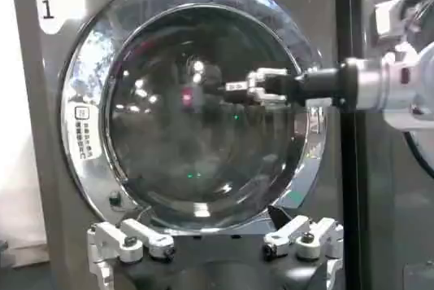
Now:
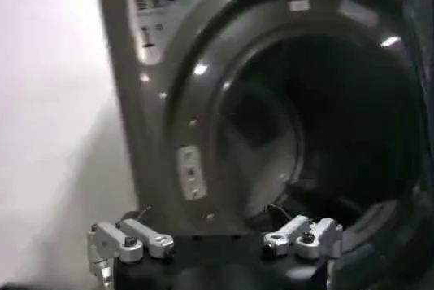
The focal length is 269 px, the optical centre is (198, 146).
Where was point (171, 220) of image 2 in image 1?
[62, 170]
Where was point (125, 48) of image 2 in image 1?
[29, 16]
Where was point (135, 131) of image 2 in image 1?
[35, 91]
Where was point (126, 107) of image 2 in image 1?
[28, 69]
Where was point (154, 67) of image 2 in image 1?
[54, 36]
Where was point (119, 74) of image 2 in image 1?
[24, 39]
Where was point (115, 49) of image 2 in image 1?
[22, 16]
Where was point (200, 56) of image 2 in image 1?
[96, 32]
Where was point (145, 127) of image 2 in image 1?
[44, 88]
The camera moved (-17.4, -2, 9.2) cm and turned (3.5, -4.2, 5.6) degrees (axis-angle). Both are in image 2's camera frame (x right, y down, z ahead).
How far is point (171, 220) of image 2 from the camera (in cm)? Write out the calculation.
Match in image 1: (62, 170)
Lens distortion: small
Without the rotation = (62, 170) rotated by (-3.5, 4.2, -5.6) degrees = (89, 198)
Parallax in x = 89 - 171 = -82 px
Pixels from centre = 89 - 198 = -109 px
Depth = (focal length · move right - pixels from centre · move ahead) / parallax = (269 · (-17.4) - (-109) · 9.2) / (-82) = (-4680.6 - (-1002.8)) / (-82) = -3677.8 / (-82) = 44.9 cm
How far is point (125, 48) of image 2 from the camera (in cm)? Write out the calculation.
Match in image 1: (29, 16)
Lens distortion: small
Without the rotation = (29, 16) rotated by (-3.5, 4.2, -5.6) degrees = (49, 56)
Parallax in x = 49 - 125 = -76 px
Pixels from centre = 49 - 198 = -149 px
Depth = (focal length · move right - pixels from centre · move ahead) / parallax = (269 · (-17.4) - (-149) · 9.2) / (-76) = (-4680.6 - (-1370.8)) / (-76) = -3309.8 / (-76) = 43.6 cm
